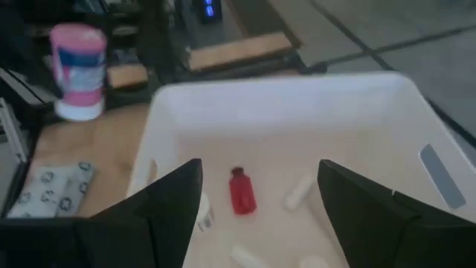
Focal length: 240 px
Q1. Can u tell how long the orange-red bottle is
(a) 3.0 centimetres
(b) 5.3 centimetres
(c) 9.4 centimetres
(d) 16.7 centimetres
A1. c

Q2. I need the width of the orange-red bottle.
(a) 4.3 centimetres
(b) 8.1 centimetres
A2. a

